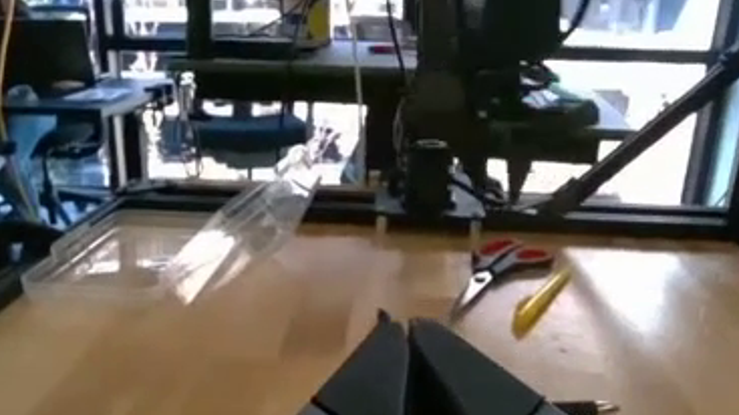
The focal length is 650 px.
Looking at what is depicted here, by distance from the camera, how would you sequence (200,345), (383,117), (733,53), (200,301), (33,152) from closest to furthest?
(200,345) → (200,301) → (733,53) → (383,117) → (33,152)

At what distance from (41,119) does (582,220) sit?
2.587 m

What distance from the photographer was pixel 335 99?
1.205 meters

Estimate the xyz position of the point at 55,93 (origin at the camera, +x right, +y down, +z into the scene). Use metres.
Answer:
(-1.220, -0.440, 2.499)

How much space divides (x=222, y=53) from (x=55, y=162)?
2.254 metres

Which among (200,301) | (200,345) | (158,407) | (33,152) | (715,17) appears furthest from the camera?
(715,17)

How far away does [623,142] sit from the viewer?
777 mm

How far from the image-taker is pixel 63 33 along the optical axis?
250.8 centimetres

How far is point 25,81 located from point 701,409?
2615 millimetres

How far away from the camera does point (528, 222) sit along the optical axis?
2.616 ft

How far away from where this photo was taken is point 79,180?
3157 mm

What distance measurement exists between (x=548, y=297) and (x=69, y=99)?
2.277m

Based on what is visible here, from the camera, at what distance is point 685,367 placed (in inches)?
19.66

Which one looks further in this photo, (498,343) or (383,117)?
(383,117)

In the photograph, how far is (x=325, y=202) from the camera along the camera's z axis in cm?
85.0

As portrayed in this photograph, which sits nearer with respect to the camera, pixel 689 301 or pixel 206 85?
pixel 689 301

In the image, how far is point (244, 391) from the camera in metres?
0.444

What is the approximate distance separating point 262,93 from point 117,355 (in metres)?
0.801

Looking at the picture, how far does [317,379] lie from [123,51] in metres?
3.438

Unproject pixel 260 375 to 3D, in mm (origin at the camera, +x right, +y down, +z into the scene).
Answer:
(-79, 122, 465)

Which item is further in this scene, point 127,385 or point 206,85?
point 206,85

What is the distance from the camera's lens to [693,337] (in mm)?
548

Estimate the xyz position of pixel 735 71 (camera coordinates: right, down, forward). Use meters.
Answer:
(0.404, -0.150, 0.737)
